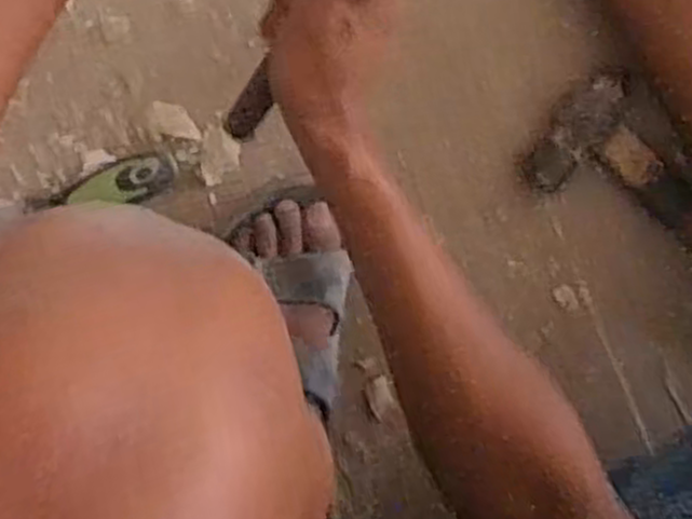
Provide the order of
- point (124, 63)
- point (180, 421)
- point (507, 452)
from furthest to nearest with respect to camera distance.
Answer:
point (124, 63)
point (507, 452)
point (180, 421)

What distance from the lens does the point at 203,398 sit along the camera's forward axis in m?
0.169

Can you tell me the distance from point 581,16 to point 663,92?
0.084 m

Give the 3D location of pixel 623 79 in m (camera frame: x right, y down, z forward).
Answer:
(0.211, -0.136, 0.628)

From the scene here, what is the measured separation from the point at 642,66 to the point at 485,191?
0.498 ft

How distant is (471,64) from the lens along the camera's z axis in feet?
2.085

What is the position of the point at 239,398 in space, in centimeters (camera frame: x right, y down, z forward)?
(-2.0, 2.6, 17.4)

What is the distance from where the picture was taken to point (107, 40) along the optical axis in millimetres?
613

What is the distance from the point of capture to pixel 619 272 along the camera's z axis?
0.663m

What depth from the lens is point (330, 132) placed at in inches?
18.57

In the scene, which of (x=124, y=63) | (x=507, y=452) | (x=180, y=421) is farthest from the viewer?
(x=124, y=63)

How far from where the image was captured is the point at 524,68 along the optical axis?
0.636m

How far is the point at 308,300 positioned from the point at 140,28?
228 mm

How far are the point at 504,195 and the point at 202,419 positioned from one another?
1.682ft

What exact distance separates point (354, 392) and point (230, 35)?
0.276 metres

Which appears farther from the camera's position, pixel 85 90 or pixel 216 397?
pixel 85 90

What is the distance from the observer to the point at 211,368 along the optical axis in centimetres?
17.5

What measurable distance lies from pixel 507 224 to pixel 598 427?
0.176 metres

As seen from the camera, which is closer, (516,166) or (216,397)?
(216,397)

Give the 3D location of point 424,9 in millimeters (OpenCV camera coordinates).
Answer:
(59, -187, 624)

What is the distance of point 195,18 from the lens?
2.022 ft

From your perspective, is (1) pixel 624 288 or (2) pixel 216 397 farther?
(1) pixel 624 288

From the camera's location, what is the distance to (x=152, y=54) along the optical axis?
615 mm
